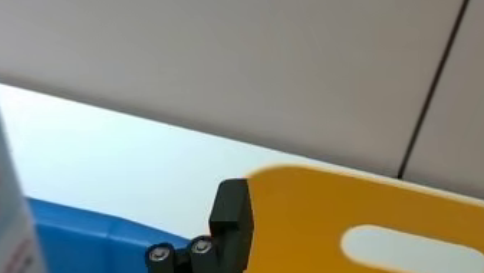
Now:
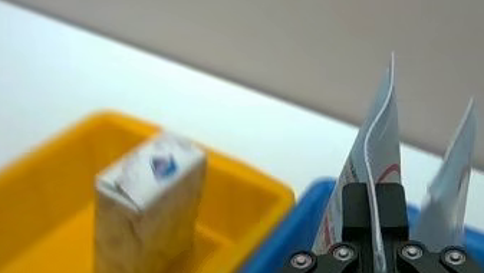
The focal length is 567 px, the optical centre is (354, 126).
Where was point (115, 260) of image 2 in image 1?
out of view
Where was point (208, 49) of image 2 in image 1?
out of view
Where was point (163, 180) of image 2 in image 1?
out of view
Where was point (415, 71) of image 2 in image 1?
out of view
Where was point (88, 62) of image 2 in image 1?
out of view
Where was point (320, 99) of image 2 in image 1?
out of view
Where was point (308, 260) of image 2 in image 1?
on the gripper
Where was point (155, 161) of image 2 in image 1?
out of view
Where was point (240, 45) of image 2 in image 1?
out of view
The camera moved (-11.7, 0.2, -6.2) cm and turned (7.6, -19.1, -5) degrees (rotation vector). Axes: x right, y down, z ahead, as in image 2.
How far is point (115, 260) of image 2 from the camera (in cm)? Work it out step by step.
Match in image 1: out of view, so can't triangulate
Estimated depth ≈ 32.2 cm
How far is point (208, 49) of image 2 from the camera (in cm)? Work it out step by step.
Match in image 1: out of view, so can't triangulate
Estimated depth ≈ 56.7 cm
